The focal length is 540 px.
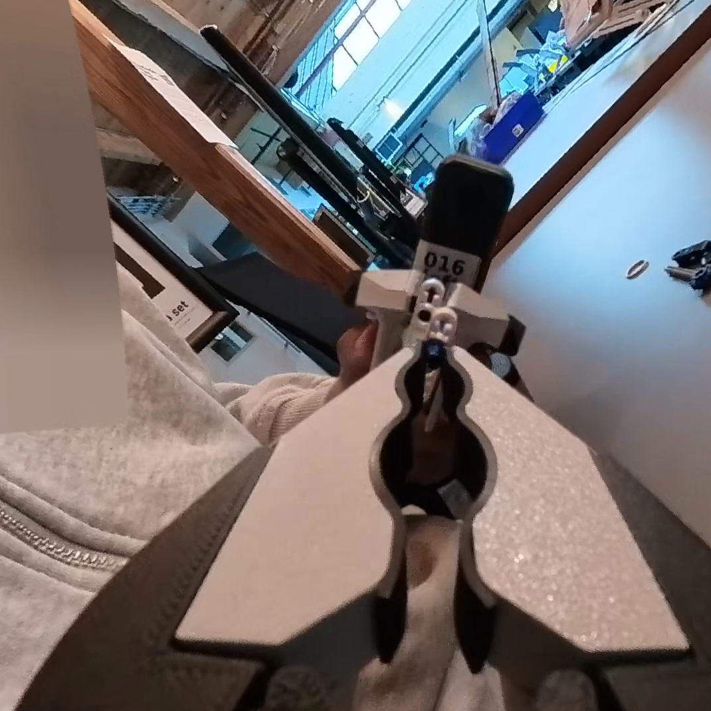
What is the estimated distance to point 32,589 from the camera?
18.2 centimetres

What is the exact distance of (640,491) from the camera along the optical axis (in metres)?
0.079

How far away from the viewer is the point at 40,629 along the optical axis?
0.571 ft

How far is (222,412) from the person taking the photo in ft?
1.010

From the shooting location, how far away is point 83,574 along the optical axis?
0.194 m

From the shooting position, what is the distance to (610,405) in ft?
0.811

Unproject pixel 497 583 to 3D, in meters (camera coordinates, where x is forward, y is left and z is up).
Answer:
(0.067, -0.019, -0.031)

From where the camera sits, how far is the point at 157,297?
765 millimetres

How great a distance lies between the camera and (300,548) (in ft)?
0.249

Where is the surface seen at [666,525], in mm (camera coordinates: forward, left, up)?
(72, -47, -26)

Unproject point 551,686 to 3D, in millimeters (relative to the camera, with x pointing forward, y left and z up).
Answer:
(54, -22, -37)

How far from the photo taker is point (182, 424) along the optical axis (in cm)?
28.1
